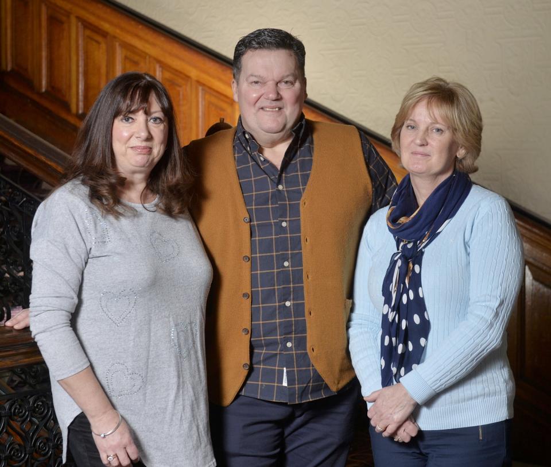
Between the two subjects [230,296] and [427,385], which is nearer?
[427,385]

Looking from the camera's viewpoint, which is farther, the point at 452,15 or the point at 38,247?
the point at 452,15

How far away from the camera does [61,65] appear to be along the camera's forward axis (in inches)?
162

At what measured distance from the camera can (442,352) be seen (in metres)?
1.63

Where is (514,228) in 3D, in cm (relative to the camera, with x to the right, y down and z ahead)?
(62, -1, 167)

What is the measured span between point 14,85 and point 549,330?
143 inches

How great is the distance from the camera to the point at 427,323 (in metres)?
1.70

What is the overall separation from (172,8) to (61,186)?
2857 mm

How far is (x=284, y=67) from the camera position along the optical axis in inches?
78.7

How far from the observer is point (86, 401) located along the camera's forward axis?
153 cm

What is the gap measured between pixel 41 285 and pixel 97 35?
2.84m

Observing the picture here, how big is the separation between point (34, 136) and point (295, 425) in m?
1.40

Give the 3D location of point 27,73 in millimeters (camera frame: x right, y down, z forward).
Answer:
(-1653, -1066, 4285)

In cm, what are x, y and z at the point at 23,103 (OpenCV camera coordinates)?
(-169, -87, 432)

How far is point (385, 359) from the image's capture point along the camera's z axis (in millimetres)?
1769

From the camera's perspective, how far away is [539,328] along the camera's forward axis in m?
3.15

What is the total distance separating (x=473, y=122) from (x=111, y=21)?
9.02 ft

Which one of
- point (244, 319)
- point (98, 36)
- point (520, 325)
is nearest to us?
point (244, 319)

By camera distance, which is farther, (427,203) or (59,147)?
(59,147)

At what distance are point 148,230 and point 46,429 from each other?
78cm

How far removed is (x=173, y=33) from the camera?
3.63 meters

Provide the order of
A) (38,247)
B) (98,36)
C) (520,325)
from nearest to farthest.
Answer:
1. (38,247)
2. (520,325)
3. (98,36)

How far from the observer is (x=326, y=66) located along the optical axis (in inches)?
146
